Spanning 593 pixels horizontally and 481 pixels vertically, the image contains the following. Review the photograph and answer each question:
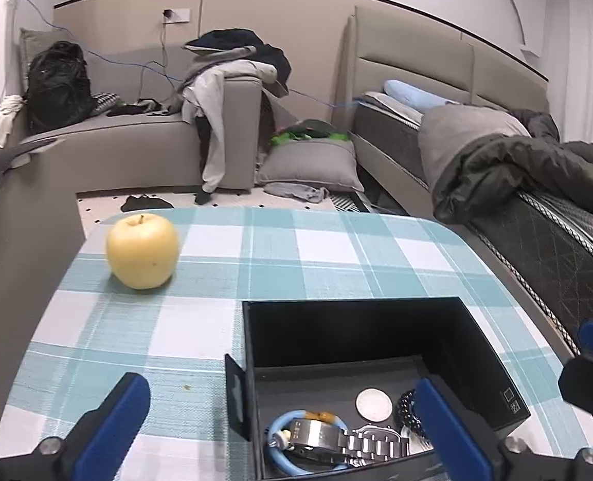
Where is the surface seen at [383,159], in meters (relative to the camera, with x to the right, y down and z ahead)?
(0.386, -0.368, 1.343)

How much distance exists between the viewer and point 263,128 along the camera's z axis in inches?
71.86

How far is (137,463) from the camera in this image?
148 millimetres

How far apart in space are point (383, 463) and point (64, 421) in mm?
220

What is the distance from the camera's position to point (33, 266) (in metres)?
0.28

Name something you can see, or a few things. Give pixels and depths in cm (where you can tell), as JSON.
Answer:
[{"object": "open black box", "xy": [486, 377], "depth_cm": 18.2}, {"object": "table", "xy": [331, 248], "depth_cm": 40.8}, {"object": "yellow apple", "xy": [142, 250], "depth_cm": 26.0}, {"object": "steel watch", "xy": [347, 443], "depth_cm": 16.4}, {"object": "dark bead bracelet", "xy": [407, 404]}, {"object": "silver coin", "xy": [374, 404], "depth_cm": 21.2}]

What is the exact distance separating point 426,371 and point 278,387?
0.13 m

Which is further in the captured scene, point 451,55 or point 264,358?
point 451,55

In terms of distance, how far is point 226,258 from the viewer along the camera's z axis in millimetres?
358

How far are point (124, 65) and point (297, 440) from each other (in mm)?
1866

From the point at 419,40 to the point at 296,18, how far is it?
2.457ft

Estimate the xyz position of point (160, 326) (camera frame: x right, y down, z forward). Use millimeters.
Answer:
(-122, 74, 257)

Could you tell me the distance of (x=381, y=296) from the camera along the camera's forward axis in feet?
1.10

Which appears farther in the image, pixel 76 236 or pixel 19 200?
pixel 76 236

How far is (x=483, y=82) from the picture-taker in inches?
67.97

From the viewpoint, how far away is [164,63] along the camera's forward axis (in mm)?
1404

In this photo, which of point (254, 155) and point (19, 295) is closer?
point (19, 295)

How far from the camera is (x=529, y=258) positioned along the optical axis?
1.970 ft
